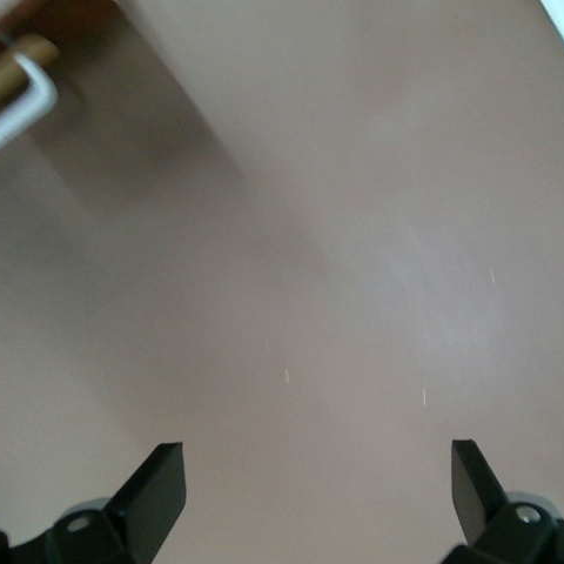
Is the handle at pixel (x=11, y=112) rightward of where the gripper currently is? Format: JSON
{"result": false}
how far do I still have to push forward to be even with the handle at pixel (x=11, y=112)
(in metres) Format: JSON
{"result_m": 0.247}
